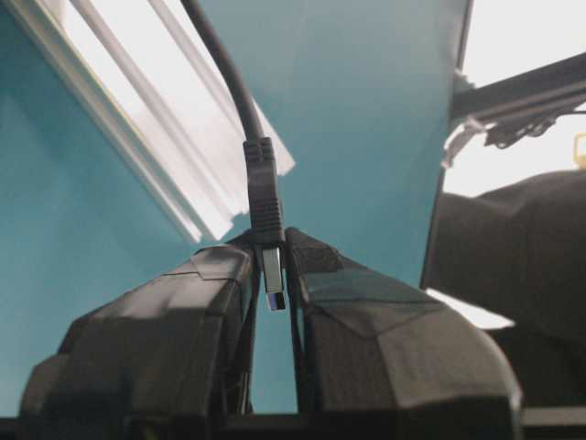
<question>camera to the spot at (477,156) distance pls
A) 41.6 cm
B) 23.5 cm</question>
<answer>A</answer>
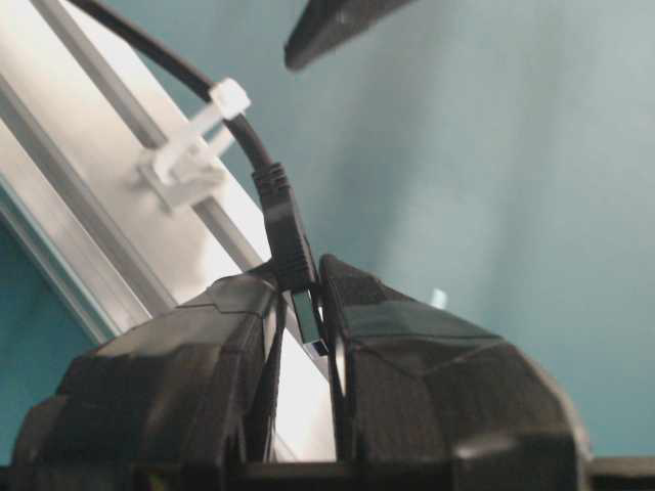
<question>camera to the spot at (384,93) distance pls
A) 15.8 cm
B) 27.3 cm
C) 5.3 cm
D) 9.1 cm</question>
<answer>B</answer>
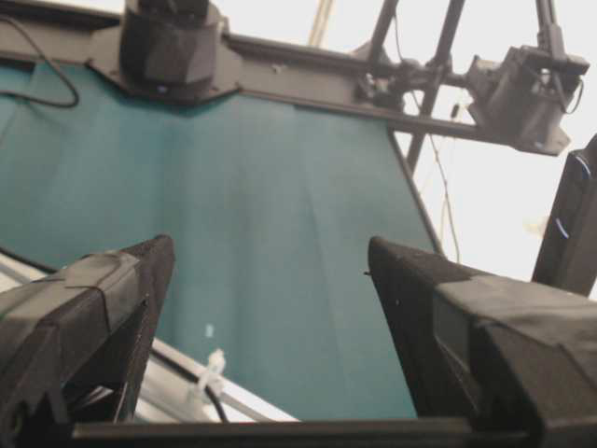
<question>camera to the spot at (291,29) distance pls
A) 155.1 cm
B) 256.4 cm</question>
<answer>A</answer>
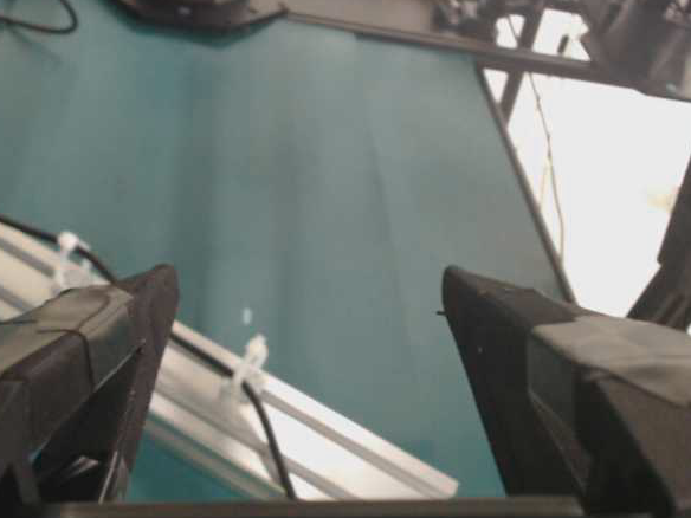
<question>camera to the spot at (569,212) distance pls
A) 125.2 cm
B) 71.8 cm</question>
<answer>B</answer>
